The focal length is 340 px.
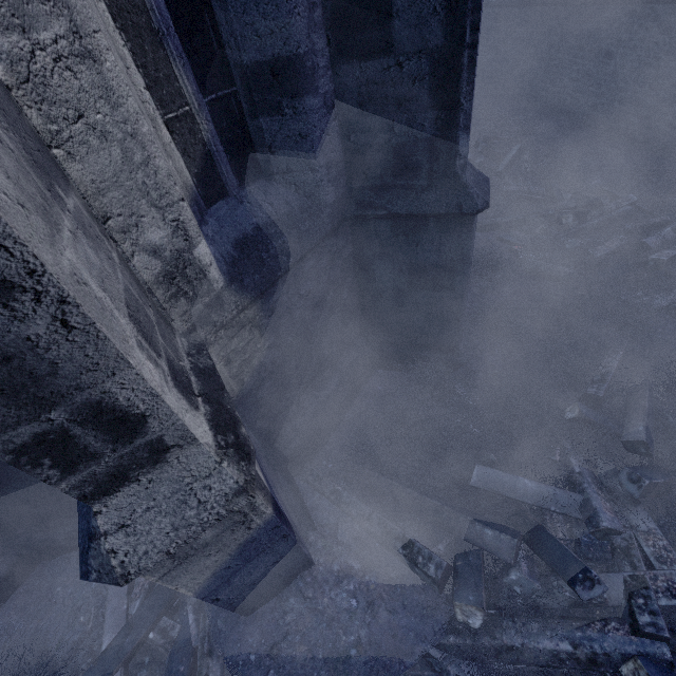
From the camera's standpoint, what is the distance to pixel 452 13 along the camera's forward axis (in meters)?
2.34

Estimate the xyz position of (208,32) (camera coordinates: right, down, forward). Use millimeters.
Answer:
(-902, -2133, 2357)

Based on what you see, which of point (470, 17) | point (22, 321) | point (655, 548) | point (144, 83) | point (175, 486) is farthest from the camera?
point (655, 548)

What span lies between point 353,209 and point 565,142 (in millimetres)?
10061

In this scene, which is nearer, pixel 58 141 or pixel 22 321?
pixel 22 321

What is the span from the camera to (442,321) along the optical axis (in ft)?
13.7

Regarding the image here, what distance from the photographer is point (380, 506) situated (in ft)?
11.6

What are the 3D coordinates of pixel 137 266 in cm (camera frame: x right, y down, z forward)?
(-121, -43, 204)

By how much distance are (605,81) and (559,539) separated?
1231cm

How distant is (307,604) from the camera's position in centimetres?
272

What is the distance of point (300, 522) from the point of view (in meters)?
3.35

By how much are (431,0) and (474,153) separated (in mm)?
8163

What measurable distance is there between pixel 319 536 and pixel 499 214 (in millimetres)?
6836

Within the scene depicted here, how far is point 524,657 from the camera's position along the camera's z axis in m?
2.46

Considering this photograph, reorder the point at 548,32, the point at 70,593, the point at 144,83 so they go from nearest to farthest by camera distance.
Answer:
the point at 144,83
the point at 70,593
the point at 548,32

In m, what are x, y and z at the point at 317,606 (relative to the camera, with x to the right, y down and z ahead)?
(-0.17, 2.16, 2.71)

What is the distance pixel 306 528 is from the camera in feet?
10.8

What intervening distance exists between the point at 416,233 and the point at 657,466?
3.18 m

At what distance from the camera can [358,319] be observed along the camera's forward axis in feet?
14.8

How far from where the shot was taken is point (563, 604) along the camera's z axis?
2596mm

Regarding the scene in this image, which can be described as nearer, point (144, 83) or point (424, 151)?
point (144, 83)

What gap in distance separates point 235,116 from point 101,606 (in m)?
4.74
